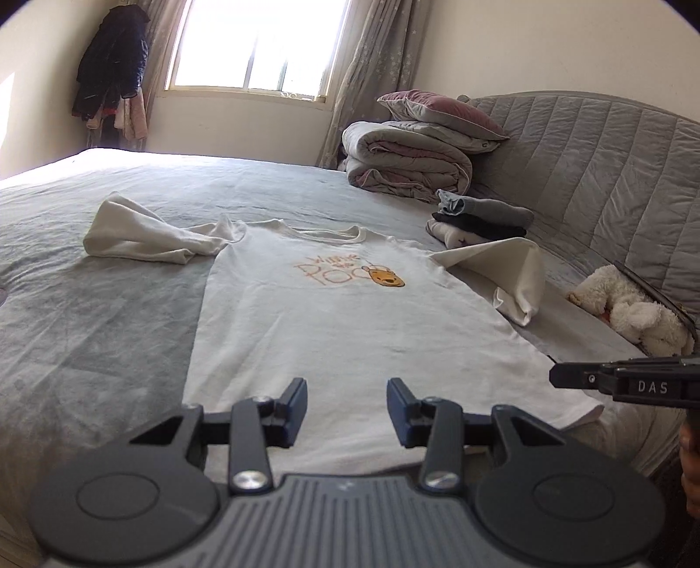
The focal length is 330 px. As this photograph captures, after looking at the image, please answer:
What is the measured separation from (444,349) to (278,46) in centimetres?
296.1

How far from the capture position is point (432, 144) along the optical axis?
3.829 ft

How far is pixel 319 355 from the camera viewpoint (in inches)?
10.08

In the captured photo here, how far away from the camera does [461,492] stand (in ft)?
0.19

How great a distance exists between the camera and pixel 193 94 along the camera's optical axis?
2.05 meters

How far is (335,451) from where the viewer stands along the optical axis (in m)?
0.18

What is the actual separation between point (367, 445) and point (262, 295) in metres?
0.20

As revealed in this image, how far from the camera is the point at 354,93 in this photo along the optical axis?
2.19 meters

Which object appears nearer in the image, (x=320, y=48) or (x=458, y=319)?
(x=458, y=319)

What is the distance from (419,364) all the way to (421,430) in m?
0.17

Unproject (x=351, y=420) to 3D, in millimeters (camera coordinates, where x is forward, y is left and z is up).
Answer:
(201, -4, -72)

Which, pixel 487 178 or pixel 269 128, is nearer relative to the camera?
pixel 487 178

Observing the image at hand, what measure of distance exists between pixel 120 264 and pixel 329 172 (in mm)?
1391

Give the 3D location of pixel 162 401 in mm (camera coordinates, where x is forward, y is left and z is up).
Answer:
(177, 115, -59)

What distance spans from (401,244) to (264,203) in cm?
32.5

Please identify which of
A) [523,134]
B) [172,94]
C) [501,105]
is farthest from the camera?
[172,94]

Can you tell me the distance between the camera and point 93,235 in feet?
1.01

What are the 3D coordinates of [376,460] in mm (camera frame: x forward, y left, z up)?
(174, -18, -88)

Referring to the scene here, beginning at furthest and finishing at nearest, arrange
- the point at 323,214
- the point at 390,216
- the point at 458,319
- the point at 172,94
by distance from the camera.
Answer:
the point at 172,94
the point at 390,216
the point at 323,214
the point at 458,319

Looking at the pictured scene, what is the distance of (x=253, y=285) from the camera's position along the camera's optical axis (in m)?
0.34

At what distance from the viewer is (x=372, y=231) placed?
1.988 feet

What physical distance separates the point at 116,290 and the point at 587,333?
0.65m

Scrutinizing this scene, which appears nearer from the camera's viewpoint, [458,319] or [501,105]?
[458,319]
